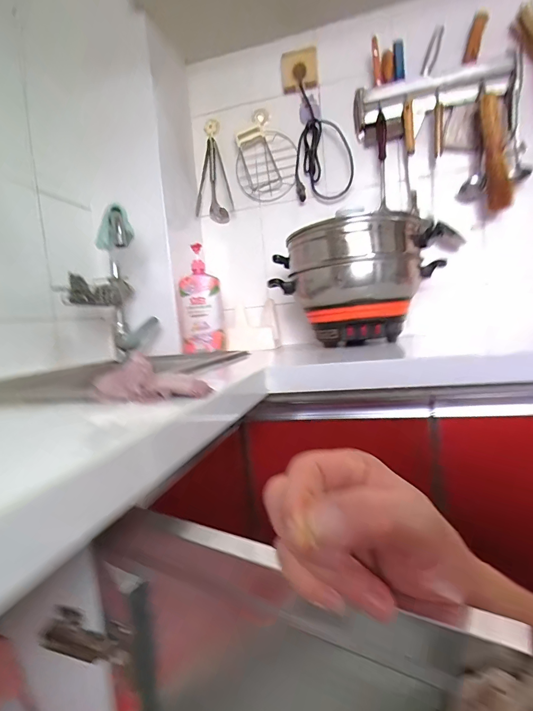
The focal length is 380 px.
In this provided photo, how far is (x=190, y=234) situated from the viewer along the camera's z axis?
42.89 inches

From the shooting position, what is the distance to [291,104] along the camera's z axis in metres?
0.968

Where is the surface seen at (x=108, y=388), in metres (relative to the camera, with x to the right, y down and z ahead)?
(-0.178, 0.037, 0.427)

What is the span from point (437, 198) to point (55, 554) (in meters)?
1.149

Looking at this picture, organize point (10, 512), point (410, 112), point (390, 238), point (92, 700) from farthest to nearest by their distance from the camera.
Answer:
point (410, 112) → point (390, 238) → point (92, 700) → point (10, 512)

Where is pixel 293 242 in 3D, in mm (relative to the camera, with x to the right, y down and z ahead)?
(62, -255, 860)

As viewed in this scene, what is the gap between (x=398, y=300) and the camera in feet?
2.685

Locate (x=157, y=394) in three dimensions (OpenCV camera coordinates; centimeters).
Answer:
(-11.9, 4.3, 41.1)

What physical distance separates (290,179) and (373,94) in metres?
0.272

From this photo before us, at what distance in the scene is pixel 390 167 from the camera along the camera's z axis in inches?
37.44

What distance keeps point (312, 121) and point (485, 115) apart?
393mm

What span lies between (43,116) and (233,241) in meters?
0.509

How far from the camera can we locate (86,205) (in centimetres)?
97.2

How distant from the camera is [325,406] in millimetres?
681

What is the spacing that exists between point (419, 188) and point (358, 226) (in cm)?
36.6

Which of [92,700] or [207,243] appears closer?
[92,700]

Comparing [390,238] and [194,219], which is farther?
[194,219]

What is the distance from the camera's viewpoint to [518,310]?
1.053 metres

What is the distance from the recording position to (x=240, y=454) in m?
0.700

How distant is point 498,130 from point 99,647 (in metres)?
1.119

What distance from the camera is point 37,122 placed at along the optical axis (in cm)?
83.0

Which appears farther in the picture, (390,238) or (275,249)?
(275,249)

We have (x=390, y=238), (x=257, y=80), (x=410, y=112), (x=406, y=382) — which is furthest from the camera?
(x=257, y=80)
